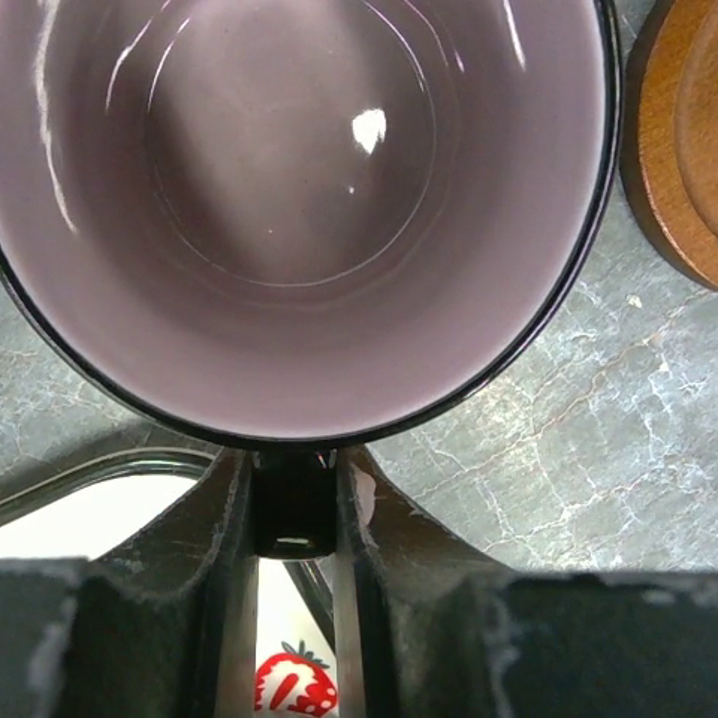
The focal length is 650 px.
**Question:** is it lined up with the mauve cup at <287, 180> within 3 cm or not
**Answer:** No

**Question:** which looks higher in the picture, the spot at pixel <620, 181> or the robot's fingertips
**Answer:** The spot at pixel <620, 181>

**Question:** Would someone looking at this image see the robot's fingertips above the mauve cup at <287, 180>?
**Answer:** No

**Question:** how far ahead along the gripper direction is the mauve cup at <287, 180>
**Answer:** 40 mm

